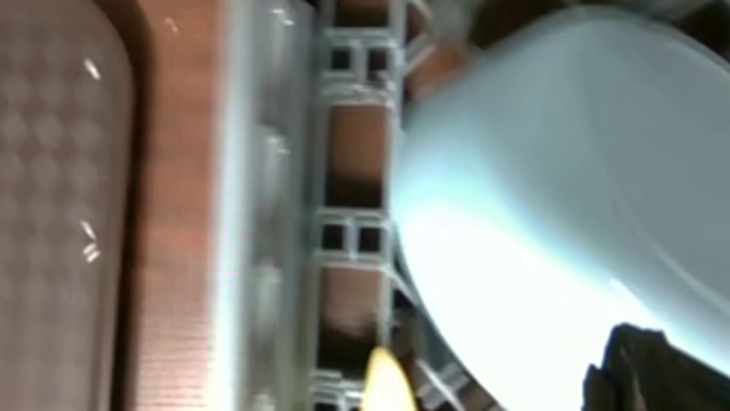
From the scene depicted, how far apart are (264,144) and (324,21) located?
3.21 inches

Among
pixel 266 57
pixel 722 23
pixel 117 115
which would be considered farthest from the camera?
pixel 117 115

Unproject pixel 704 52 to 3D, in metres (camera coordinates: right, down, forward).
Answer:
(0.089, -0.041, 0.190)

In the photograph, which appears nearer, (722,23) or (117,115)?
(722,23)

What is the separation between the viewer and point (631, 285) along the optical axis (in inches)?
5.73

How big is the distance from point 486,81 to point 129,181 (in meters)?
0.167

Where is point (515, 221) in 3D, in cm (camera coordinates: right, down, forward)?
(3.2, 0.3, 15.3)

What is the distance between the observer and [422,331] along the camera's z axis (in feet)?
0.856

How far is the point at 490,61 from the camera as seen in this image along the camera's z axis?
17.5 cm

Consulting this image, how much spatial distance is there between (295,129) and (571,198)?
0.091 meters

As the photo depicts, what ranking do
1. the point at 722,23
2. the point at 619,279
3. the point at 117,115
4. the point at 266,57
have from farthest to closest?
the point at 117,115 > the point at 722,23 > the point at 266,57 > the point at 619,279

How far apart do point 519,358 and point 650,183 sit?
0.047 m

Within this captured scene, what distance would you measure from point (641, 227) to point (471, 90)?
0.051 metres

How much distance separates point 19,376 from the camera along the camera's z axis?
0.284 m

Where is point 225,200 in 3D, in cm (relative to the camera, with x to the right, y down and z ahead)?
(-3.6, -0.1, 16.9)

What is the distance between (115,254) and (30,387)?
0.072 meters

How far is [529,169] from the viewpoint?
0.503 ft

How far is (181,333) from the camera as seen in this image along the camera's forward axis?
280 millimetres

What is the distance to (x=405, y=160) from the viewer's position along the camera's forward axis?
0.181 metres

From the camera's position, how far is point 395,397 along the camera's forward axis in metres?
0.241

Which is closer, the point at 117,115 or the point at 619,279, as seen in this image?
the point at 619,279

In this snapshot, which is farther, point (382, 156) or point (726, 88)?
point (382, 156)

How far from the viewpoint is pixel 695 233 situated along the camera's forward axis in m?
0.154
